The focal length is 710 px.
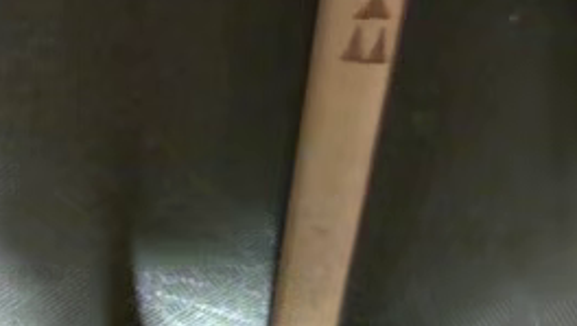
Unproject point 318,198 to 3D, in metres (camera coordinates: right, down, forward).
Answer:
(0.003, 0.004, 0.078)

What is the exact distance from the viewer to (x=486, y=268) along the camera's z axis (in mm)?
84

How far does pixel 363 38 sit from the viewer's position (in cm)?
7.0

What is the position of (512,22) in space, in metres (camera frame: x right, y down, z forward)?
(0.022, -0.014, 0.071)

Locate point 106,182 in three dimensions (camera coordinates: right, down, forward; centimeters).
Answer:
(-2.0, 0.2, 7.6)

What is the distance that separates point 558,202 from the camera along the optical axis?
0.264 ft

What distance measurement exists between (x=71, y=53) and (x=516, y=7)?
4.4 cm

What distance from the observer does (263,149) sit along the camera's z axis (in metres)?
0.075

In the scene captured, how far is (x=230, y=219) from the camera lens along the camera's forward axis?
0.079 meters

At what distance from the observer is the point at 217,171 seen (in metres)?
0.076

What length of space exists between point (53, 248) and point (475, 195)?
0.048 metres

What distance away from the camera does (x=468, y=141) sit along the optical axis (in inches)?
3.01

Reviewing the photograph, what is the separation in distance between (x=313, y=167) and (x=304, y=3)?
0.018 meters

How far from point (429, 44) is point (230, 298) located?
0.121ft

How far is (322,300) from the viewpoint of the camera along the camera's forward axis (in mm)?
84

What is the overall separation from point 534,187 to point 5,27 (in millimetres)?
58

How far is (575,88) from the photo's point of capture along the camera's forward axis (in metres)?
0.074

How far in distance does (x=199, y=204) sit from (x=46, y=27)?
0.081ft
